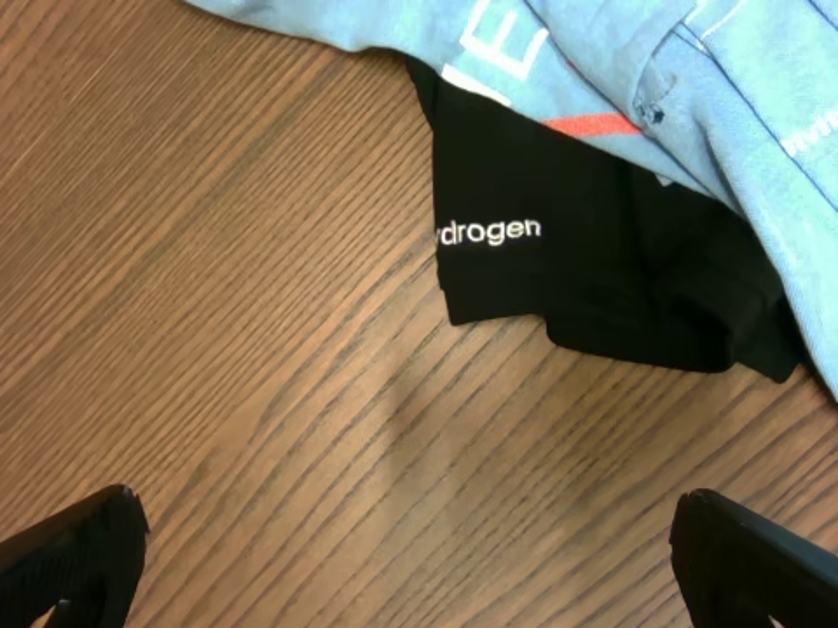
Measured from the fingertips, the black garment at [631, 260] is 154 mm away.
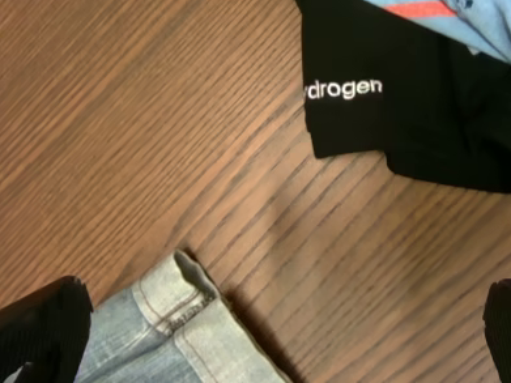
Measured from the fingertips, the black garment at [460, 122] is 152 mm away.
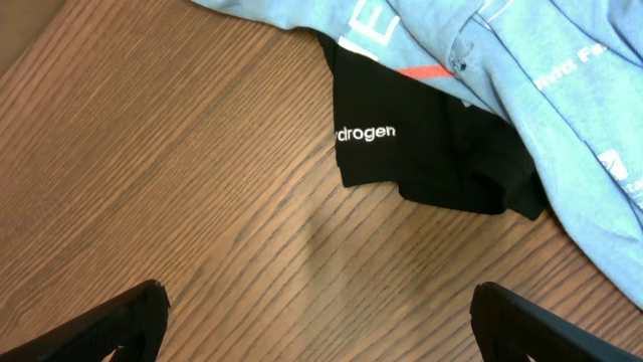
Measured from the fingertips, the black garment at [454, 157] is 153 mm away.
